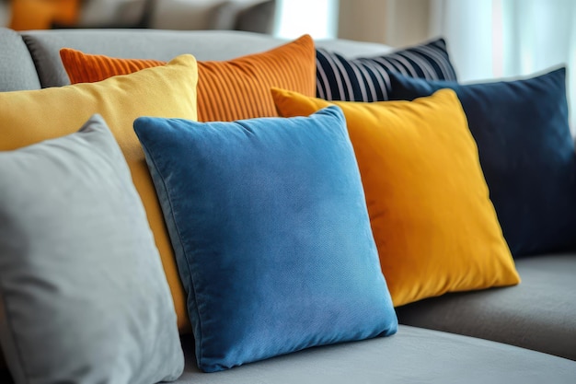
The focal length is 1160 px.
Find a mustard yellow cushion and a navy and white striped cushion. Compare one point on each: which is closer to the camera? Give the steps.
Mustard yellow cushion: pixel (421, 193), depth ≈ 242.9 cm
Navy and white striped cushion: pixel (378, 70), depth ≈ 279.8 cm
Compare the depths: 242.9 < 279.8
Answer: mustard yellow cushion
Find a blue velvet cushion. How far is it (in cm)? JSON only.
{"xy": [269, 234], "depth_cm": 207.2}
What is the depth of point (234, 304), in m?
2.03
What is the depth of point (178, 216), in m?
2.07
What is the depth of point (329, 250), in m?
2.13
